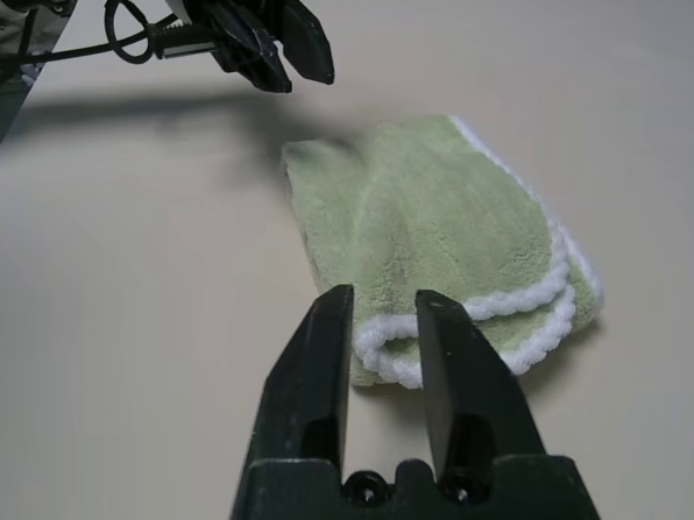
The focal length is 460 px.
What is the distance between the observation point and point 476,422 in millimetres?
78

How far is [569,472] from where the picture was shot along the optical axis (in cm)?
6.1

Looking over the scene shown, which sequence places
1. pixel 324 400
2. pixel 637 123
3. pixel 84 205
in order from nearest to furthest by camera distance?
pixel 324 400 → pixel 84 205 → pixel 637 123

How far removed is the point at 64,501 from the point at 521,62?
455 mm

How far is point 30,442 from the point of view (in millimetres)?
158

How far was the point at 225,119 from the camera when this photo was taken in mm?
326

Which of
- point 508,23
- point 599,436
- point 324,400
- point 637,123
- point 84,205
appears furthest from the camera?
point 508,23

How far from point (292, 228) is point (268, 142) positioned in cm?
8.8

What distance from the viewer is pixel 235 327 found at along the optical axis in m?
0.200

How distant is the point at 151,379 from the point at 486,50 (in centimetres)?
41.1

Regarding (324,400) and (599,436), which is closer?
(324,400)

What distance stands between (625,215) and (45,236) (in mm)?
319

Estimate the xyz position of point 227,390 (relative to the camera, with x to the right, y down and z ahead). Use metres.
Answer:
(-0.047, 0.051, 0.178)

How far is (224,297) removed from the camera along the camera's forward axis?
0.211m

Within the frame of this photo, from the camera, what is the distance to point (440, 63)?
0.405 metres

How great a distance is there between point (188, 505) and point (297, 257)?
0.398 feet

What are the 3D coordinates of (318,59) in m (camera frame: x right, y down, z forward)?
(-0.016, -0.108, 0.250)

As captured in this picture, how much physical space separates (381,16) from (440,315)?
1.533 ft

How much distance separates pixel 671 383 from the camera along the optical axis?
0.188m

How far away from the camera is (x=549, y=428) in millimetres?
172

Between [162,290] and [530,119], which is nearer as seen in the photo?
[162,290]

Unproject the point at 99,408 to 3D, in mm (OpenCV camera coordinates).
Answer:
(-94, 56, 169)

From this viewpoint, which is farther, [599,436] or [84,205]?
[84,205]
